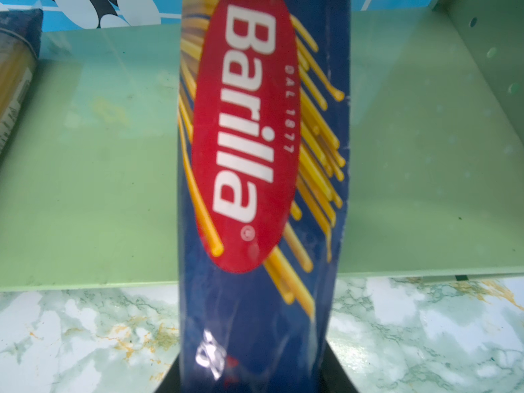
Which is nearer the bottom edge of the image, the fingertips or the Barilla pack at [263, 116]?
the fingertips
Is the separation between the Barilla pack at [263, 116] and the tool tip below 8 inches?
yes
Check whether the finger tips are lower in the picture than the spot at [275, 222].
yes
